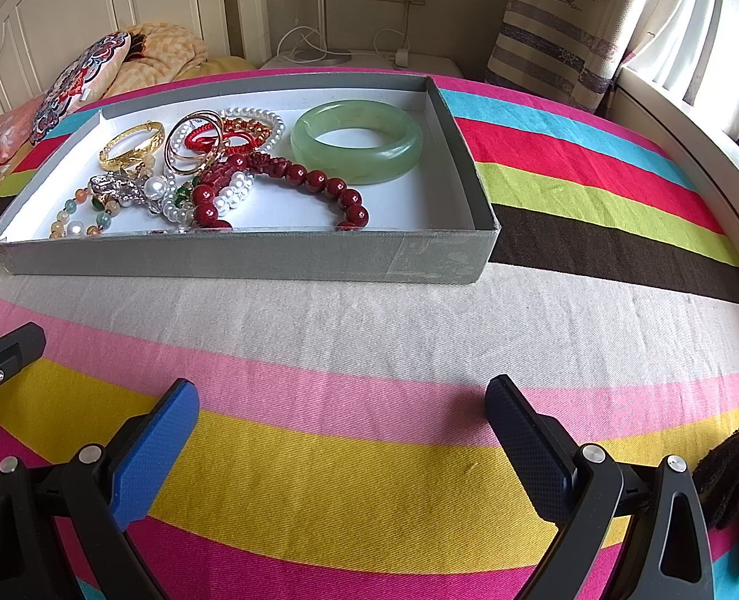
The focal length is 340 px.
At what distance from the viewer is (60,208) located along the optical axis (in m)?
0.169

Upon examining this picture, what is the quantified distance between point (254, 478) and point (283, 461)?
0.039 feet

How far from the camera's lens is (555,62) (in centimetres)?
47.5

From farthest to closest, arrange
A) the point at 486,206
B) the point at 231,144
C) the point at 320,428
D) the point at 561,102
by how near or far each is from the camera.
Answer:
the point at 561,102
the point at 231,144
the point at 486,206
the point at 320,428

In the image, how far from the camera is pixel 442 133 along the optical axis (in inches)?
7.44

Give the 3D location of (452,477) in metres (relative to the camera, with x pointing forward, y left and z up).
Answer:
(0.102, -0.029, -0.060)

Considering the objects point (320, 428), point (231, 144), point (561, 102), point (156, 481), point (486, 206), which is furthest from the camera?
point (561, 102)

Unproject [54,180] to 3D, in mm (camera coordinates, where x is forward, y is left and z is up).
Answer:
(167, 241, 92)

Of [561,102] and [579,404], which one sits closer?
[579,404]

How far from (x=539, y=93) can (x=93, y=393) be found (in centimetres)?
77.4

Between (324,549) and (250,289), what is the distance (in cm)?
10.6

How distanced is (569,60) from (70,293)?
0.797 meters

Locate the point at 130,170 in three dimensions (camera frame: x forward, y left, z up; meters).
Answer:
(0.186, 0.168, 0.092)

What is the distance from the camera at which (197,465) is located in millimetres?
98

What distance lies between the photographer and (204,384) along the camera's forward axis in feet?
0.377

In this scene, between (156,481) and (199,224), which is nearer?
(156,481)

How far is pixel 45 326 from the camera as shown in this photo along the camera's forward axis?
0.119m

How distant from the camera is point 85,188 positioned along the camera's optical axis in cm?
16.8

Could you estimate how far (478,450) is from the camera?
0.352ft

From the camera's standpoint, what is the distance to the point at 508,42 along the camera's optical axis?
0.506 m

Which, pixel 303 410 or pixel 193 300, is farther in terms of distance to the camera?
pixel 193 300

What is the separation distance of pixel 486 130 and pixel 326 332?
20.7 centimetres

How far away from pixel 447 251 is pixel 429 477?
8.2 cm
